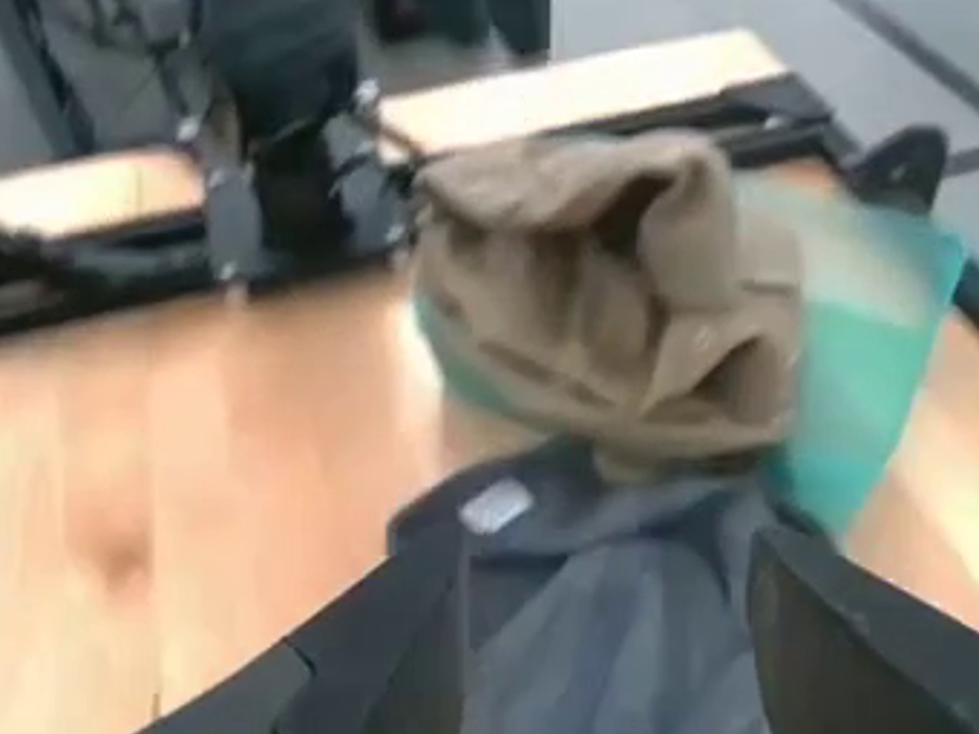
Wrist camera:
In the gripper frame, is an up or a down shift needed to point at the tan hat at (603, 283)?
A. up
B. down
B

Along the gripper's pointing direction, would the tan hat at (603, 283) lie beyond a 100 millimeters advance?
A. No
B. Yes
B

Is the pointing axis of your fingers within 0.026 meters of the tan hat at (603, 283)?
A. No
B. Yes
A

